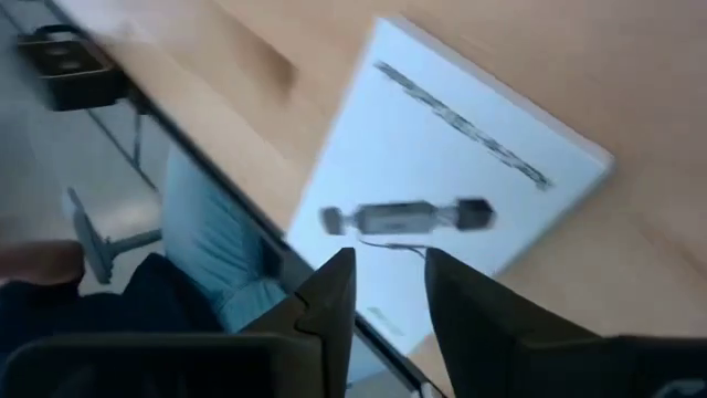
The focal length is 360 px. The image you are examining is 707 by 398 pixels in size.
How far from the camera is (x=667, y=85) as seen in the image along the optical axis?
3.59 inches

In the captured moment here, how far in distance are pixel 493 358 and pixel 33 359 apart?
65 mm

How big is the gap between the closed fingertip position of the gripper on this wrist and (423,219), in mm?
40

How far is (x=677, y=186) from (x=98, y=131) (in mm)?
2891

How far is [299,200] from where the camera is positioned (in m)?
0.19

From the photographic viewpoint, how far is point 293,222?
19.8 cm

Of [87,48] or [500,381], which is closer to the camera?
[500,381]

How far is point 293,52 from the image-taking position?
0.529 ft

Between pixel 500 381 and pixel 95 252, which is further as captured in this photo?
pixel 95 252

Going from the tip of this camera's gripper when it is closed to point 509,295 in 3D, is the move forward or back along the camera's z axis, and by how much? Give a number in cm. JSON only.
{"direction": "back", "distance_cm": 3.5}

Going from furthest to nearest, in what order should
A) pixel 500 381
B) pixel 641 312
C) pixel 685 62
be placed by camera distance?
pixel 641 312, pixel 685 62, pixel 500 381

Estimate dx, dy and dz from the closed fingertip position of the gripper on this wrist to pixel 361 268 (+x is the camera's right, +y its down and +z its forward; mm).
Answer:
(-7, 14, 69)

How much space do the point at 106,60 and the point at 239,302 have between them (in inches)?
21.28

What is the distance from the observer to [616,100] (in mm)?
98

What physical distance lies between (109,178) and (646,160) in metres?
2.97

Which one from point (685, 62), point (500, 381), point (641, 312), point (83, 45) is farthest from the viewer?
point (83, 45)

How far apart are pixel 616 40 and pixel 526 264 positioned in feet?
0.25

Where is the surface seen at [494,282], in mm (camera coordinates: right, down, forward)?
(31, 18, 81)

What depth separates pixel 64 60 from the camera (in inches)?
9.55

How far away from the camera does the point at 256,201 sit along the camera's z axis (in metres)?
0.22

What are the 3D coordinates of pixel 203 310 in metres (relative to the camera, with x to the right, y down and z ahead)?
(-0.299, 0.214, 0.705)

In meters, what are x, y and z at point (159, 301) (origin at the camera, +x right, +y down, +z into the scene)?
(-0.378, 0.192, 0.687)

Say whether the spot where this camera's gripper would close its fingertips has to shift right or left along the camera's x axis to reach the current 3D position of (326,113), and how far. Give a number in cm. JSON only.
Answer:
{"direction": "left", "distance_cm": 2.4}

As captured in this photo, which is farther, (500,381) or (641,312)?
(641,312)

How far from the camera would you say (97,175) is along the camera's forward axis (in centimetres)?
260.5

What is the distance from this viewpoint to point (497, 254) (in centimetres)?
13.3

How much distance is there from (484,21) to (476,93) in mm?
22
